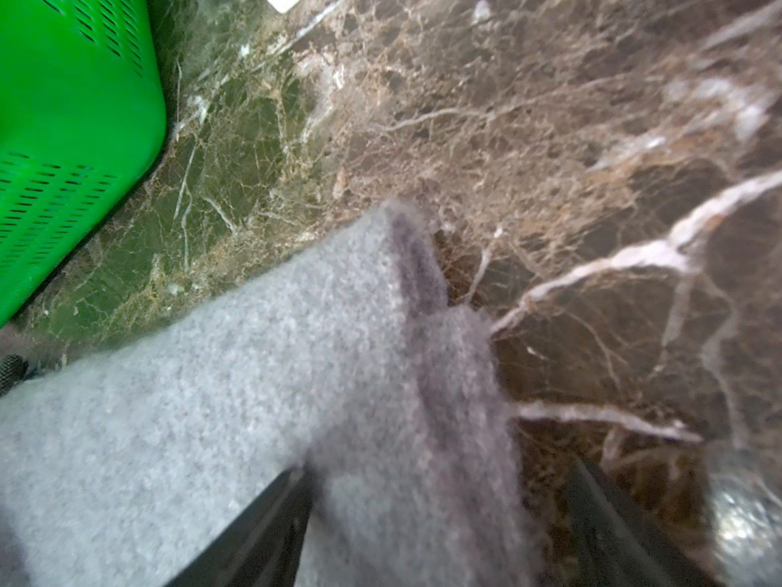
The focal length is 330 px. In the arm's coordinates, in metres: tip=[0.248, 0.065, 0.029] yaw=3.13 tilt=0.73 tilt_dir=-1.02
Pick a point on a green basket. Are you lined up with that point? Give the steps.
Green basket: pixel (65, 88)
Going straight down, the gripper lands at: (463, 459)
Error right in the picture ≈ -0.180 m
Error up in the picture ≈ 0.149 m
Picture right, in the arm's axes = (cos(yaw), sin(yaw)) = (cos(3.13), sin(3.13)) = (-1.000, 0.012)
Picture up, in the arm's axes = (-sin(yaw), cos(yaw)) = (-0.012, -1.000)
Move = error right × picture right + error up × picture up = -0.180 × (-1.000, 0.012) + 0.149 × (-0.012, -1.000) = (0.178, -0.151) m
Goal = tip + move = (0.248, 0.065) + (0.178, -0.151) = (0.426, -0.086) m
Distance to move = √(0.178² + (-0.151)²) = 0.233 m
Lined up (within 0.02 m)? 0.233 ≥ 0.02, so no
